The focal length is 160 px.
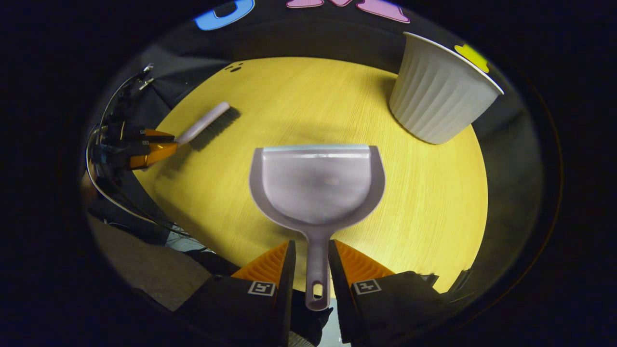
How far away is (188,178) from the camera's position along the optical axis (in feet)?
0.851

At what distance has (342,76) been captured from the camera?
0.362 m

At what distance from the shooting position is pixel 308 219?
199 mm

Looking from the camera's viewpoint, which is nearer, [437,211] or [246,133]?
[437,211]

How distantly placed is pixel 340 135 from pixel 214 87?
538 mm

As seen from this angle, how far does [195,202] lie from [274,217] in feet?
0.616

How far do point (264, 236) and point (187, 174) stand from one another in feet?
0.776

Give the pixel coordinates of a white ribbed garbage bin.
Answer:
(436,93)

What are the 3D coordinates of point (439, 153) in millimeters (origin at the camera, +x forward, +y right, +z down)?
(250, 292, -62)

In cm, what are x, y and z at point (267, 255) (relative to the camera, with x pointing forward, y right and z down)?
(11.6, -3.7, 7.7)

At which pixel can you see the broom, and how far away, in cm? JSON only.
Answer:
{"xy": [207, 122], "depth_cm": 24.5}

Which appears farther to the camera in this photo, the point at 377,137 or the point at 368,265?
the point at 377,137

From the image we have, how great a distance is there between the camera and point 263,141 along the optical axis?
0.278m

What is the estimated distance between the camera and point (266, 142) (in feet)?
0.907

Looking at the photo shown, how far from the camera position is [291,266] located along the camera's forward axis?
104 millimetres

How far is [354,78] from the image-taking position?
1.170ft

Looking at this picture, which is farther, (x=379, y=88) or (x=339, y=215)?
(x=379, y=88)

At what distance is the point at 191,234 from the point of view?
21.2 centimetres

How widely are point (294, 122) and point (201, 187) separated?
240 mm

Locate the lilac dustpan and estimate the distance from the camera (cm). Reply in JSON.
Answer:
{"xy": [318, 183], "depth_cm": 21.4}
